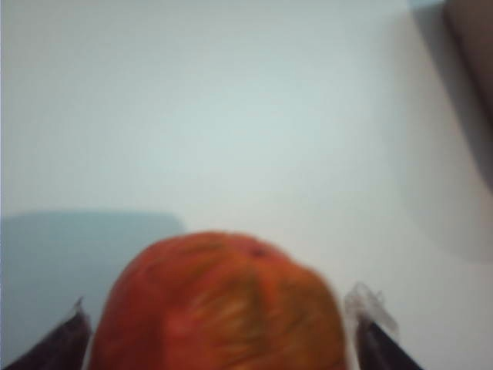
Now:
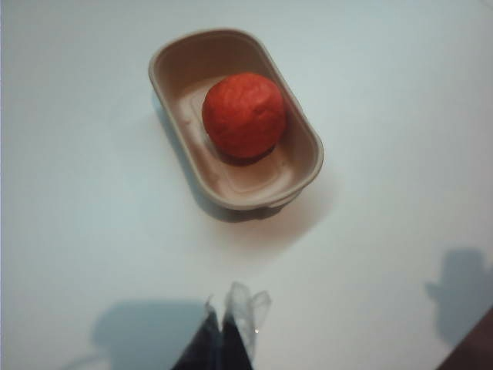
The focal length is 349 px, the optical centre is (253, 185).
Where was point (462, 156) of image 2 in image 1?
out of view
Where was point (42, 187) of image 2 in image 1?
[235, 71]
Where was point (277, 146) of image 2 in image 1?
out of view
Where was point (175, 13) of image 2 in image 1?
out of view
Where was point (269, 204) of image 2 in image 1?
out of view
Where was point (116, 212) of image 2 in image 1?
[346, 151]
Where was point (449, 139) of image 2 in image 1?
out of view
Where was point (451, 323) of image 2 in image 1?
out of view
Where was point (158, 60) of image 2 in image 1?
out of view
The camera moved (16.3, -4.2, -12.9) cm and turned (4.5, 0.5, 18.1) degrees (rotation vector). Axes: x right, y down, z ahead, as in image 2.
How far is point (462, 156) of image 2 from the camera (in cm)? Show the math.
Match in image 1: out of view, so can't triangulate
Depth by eye ≈ 36.2 cm
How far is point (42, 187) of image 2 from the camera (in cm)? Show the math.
Match in image 1: (235, 71)
Lens distortion: small
Without the rotation = (235, 71) rotated by (-4.5, -0.5, -18.1) degrees = (203, 111)
Shift in x = 203 - 42 = 161 px
Pixels from centre = 203 - 253 = -50 px
Depth = (focal length × move right - pixels from centre × move ahead) / shift = (349 × 16.3 - (-50) × (-12.9)) / 161 = (5688.7 - 645) / 161 = 5043.7 / 161 = 31.3 cm
